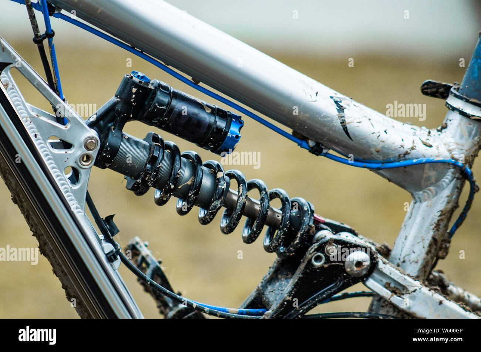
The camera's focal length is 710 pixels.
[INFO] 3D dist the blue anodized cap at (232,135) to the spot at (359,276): 7in
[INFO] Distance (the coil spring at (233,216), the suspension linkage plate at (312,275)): 4in
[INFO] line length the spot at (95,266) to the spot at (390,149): 11in
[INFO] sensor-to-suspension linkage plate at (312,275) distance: 26in
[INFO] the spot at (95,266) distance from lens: 23in
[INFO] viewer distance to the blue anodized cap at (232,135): 25in
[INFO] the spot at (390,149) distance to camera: 25in
